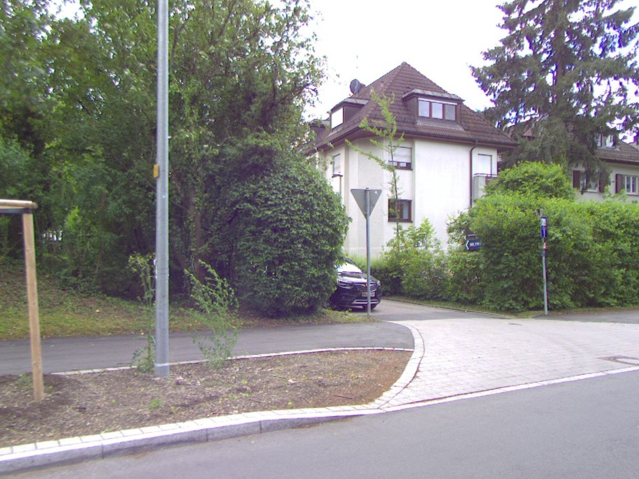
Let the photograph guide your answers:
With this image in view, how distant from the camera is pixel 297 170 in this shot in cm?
1142

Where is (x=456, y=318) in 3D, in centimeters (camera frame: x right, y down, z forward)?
(340, 192, 1287)

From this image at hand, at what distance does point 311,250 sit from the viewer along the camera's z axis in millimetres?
11198

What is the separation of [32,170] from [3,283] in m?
2.58

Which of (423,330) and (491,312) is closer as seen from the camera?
(423,330)

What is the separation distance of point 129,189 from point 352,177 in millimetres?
18037

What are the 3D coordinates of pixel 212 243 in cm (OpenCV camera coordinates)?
(-241, 9, 1106)

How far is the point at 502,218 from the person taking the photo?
16.4m

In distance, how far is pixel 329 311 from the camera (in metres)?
12.2

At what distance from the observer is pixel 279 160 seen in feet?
37.2

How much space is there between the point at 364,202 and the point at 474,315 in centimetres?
450

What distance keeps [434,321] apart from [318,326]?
323 cm

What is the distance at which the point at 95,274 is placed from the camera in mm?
10530

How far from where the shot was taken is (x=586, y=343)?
32.1 ft

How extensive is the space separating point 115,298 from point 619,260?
17792 mm

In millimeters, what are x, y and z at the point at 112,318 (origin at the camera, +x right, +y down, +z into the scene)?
(-3869, 1422, 8973)

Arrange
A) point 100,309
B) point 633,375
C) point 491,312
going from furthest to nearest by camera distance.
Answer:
point 491,312 → point 100,309 → point 633,375

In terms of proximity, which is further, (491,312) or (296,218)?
(491,312)

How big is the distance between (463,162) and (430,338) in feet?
70.5

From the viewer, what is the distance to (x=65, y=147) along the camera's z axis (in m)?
12.8

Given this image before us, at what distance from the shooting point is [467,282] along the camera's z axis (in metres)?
17.8

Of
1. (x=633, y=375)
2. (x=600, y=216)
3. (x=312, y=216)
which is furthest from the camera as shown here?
(x=600, y=216)
